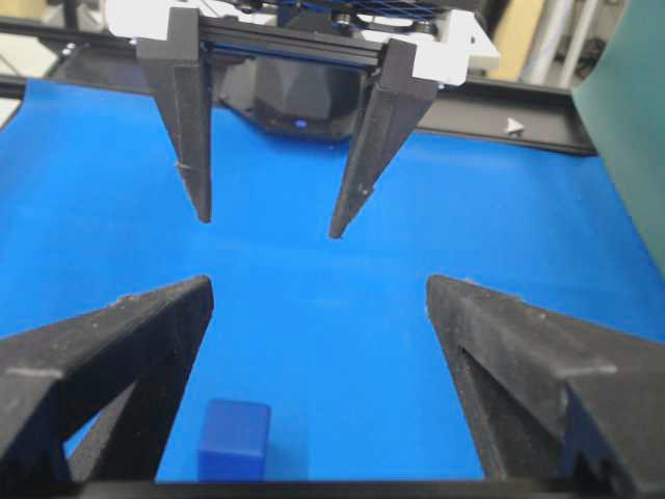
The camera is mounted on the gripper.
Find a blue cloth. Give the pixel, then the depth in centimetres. x=313, y=261, 59.6 cm
